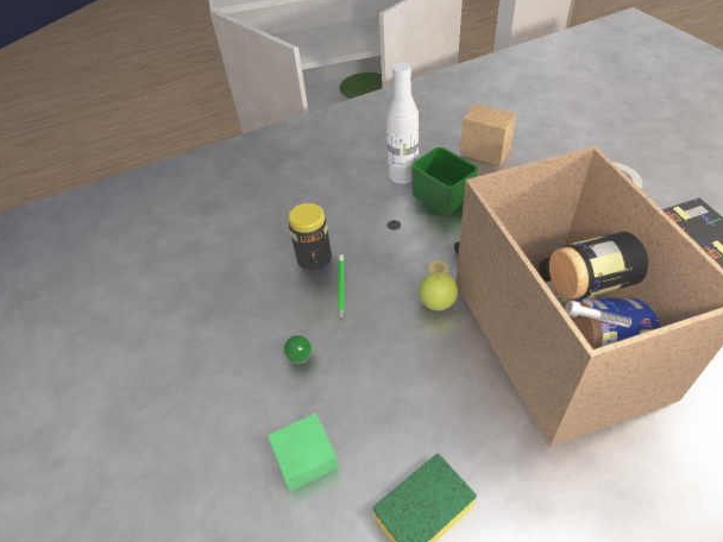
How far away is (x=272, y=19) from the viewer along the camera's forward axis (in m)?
1.726

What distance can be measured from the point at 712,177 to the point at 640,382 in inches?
23.79

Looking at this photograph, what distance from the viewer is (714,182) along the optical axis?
1.026m

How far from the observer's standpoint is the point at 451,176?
1064 millimetres

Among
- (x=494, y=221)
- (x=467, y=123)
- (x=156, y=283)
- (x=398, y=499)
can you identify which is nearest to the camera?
(x=398, y=499)

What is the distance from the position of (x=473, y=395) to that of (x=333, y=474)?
223 millimetres

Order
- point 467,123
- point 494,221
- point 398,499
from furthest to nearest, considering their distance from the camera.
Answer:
point 467,123 > point 494,221 > point 398,499

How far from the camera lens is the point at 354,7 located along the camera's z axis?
1759mm

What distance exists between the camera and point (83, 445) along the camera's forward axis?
0.761m

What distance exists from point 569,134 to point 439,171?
308 mm

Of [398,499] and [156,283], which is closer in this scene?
[398,499]

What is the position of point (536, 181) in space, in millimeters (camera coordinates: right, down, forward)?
(251, -128, 778)

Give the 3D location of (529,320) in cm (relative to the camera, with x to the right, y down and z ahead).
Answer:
(20.6, 6.0, 66.6)

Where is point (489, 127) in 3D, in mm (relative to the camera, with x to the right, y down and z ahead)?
(247, -277, 1051)

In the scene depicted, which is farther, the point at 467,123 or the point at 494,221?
the point at 467,123

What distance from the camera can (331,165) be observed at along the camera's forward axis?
3.730 ft

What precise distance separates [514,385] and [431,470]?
18.9cm

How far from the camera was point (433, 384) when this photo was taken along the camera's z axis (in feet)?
2.577

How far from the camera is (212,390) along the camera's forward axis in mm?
804

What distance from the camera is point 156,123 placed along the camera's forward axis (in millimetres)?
2559

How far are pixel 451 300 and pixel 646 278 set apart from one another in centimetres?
27.1

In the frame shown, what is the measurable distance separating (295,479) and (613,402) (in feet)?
1.321
